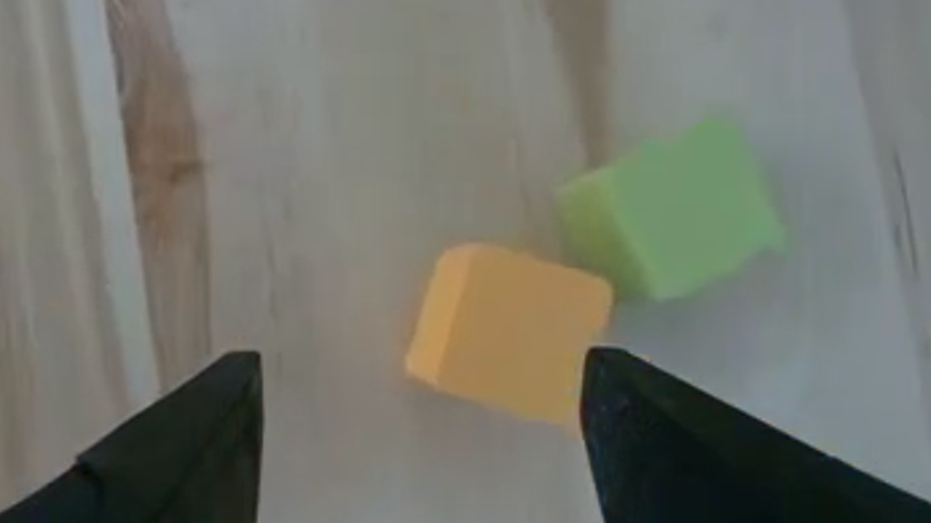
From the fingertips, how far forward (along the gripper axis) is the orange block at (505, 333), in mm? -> 54
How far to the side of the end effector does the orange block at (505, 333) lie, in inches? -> right 0.7
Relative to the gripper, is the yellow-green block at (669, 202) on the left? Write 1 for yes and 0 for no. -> 0
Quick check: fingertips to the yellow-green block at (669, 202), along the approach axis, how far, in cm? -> 6.6
